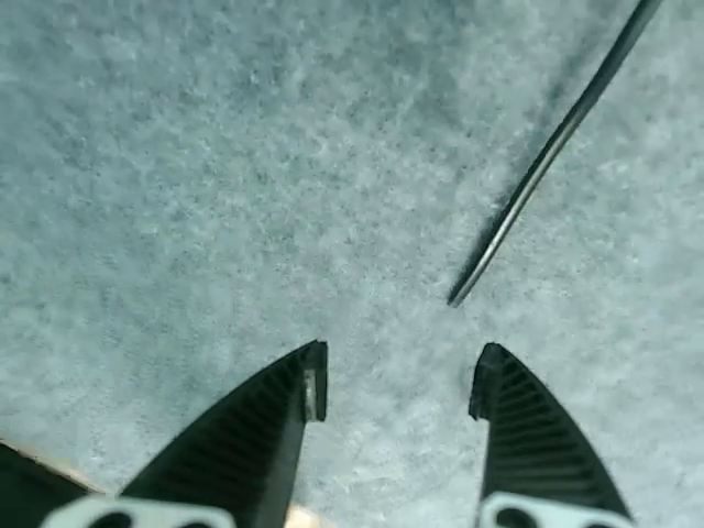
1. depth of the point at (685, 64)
0.147 m
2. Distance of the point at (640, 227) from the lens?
0.171 m
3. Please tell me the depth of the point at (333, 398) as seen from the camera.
0.210 m
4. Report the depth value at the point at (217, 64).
0.152 m
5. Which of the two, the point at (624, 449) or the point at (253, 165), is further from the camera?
The point at (624, 449)
